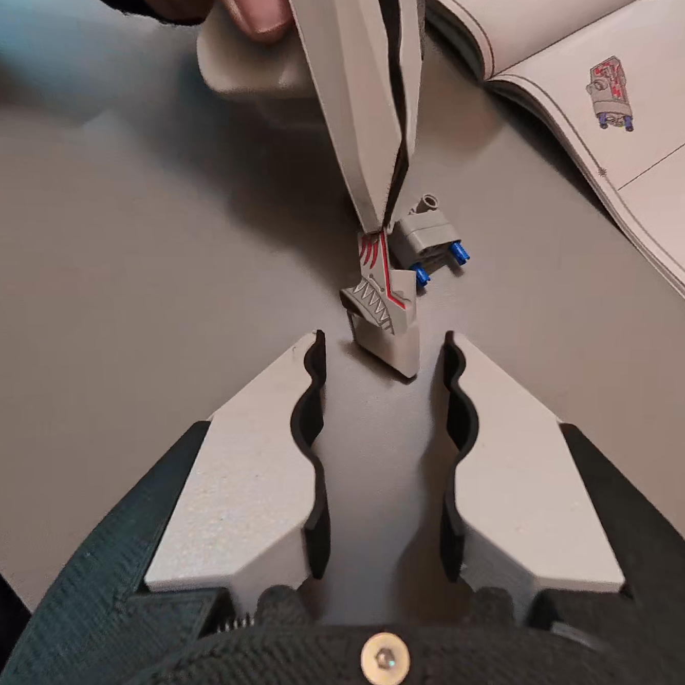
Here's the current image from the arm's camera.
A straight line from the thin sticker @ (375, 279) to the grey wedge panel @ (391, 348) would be 2.6 centimetres long.
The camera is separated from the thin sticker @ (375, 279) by 13.5 centimetres.
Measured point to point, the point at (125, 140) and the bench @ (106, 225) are 4.2 centimetres apart.
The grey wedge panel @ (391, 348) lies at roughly 14.6 centimetres from the camera.
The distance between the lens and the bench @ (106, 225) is 18.2 centimetres.
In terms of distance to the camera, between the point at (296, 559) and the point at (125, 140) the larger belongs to the point at (125, 140).
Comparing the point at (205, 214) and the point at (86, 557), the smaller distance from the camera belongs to the point at (86, 557).
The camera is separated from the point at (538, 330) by 15.5 centimetres.
